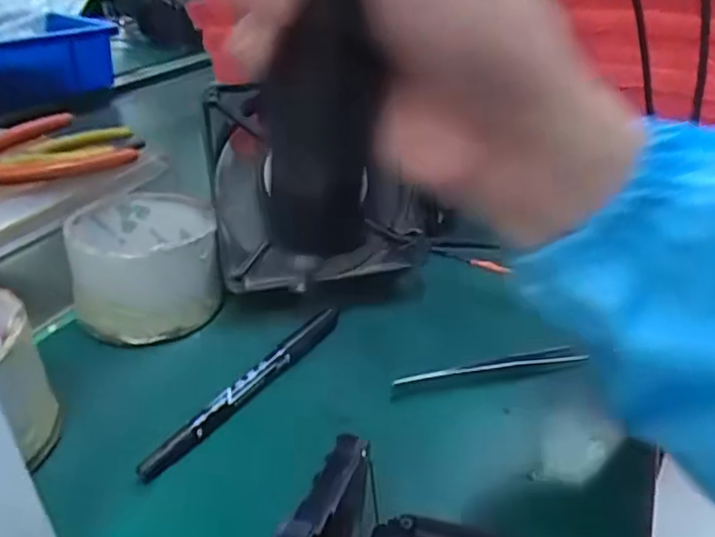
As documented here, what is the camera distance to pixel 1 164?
15.38 inches

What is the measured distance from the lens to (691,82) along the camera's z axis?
44.0 centimetres

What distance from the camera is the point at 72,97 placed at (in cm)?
83.6

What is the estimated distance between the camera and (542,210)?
0.197 m

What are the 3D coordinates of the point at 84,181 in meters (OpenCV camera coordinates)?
(-0.172, -0.055, 0.399)

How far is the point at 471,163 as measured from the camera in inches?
7.39

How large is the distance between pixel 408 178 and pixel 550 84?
0.050m

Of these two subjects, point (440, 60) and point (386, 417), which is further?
point (386, 417)

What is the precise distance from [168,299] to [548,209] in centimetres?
22.1

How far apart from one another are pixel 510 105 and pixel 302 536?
0.431ft

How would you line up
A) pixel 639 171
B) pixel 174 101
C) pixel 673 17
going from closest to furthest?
pixel 639 171
pixel 673 17
pixel 174 101

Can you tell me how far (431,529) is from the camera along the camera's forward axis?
0.233 meters

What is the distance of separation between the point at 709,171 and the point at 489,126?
2.79 inches

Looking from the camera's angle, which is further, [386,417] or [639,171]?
[386,417]

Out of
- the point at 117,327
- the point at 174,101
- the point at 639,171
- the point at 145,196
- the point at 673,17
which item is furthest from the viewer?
the point at 174,101

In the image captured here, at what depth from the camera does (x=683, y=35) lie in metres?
0.433

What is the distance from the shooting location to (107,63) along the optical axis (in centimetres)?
81.9

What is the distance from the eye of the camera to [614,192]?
0.626 feet

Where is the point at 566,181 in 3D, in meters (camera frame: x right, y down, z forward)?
(0.063, -0.026, 0.189)

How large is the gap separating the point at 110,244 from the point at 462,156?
26.9 cm

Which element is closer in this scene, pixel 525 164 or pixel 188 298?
pixel 525 164

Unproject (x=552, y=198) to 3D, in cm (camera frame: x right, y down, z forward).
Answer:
(6.0, -2.1, 19.3)

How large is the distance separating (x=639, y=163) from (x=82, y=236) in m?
0.295
